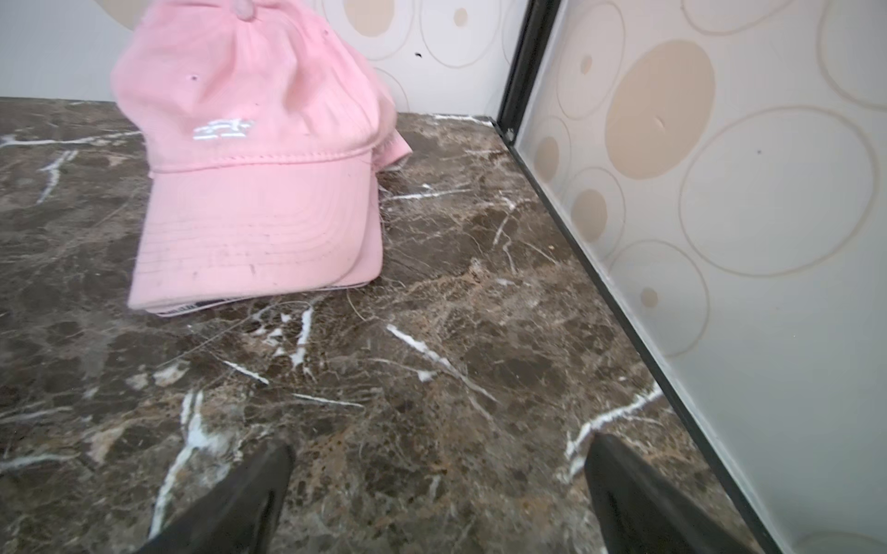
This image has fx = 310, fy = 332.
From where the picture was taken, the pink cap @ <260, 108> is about 19.2 cm away.
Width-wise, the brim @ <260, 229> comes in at 7.3 cm.
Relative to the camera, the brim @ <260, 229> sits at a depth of 16.8 cm.
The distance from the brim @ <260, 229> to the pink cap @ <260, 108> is 7.9 cm.
